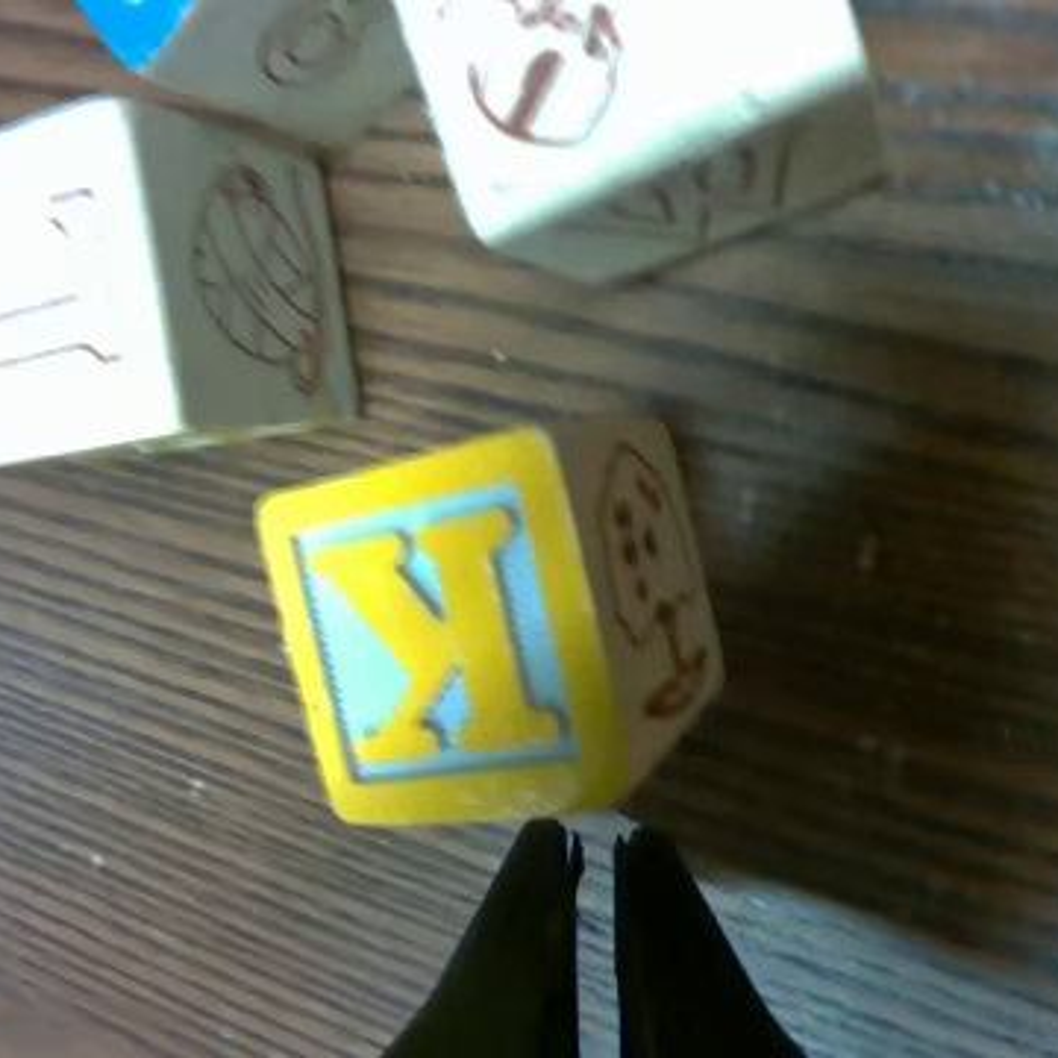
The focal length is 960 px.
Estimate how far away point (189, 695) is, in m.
0.128
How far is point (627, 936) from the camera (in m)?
0.071
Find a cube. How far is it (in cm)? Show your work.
Position in the image: (489, 586)
Opposite edges: (455, 447), (546, 812)
Apparent size = sqrt((546 - 455)^2 + (812 - 447)^2) = 376 px
Physical size ≈ 2.9 cm
Distance from the camera = focal length * physical size / apparent size = 960 * 2.9 / 376 = 7.4 cm
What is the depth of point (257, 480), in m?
0.120
